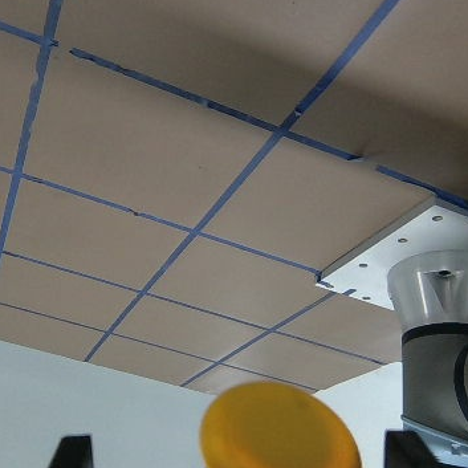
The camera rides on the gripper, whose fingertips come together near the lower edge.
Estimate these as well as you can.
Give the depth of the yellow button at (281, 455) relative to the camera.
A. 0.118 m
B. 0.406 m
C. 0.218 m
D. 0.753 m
C. 0.218 m
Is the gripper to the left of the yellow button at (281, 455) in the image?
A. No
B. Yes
B. Yes
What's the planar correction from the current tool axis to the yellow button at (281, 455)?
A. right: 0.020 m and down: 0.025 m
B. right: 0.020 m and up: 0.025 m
A. right: 0.020 m and down: 0.025 m
